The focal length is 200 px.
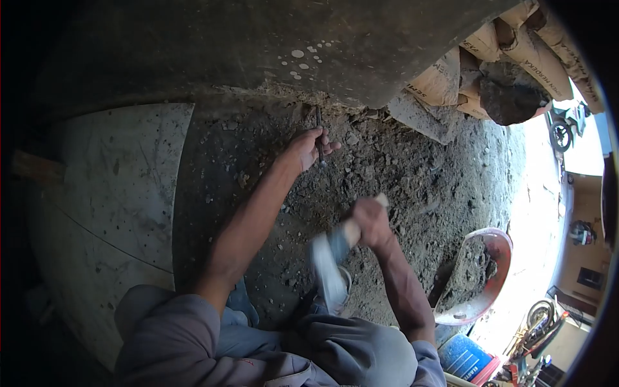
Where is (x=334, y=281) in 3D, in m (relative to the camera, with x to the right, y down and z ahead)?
(0.029, 0.119, 0.280)

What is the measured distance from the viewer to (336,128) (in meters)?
0.519

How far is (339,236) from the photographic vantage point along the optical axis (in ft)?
1.002

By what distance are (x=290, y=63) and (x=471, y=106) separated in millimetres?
603

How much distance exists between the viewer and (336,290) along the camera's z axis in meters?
0.280

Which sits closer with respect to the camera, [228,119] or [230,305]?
[230,305]

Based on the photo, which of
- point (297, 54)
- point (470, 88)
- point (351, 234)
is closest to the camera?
point (297, 54)

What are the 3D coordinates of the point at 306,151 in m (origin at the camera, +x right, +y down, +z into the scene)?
(-0.017, -0.097, 0.375)

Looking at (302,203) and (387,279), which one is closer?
(387,279)

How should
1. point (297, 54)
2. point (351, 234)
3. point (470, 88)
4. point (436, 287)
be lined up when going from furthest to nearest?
1. point (436, 287)
2. point (470, 88)
3. point (351, 234)
4. point (297, 54)

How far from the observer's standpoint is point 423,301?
1.068ft

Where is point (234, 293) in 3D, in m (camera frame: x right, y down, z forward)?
(-0.222, 0.252, 0.474)

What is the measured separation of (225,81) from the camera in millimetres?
295

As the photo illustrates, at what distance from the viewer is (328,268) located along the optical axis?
0.273 metres

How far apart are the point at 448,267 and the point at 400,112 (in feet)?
1.972

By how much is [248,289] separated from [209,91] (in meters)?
0.552

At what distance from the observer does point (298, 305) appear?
54.6 centimetres

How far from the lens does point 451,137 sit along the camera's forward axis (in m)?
0.480

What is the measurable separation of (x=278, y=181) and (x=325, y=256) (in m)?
0.160

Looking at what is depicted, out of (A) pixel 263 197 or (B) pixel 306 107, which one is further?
(B) pixel 306 107

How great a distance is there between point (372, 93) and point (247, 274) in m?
0.553

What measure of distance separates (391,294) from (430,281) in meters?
0.398

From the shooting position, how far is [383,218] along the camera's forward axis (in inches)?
14.24
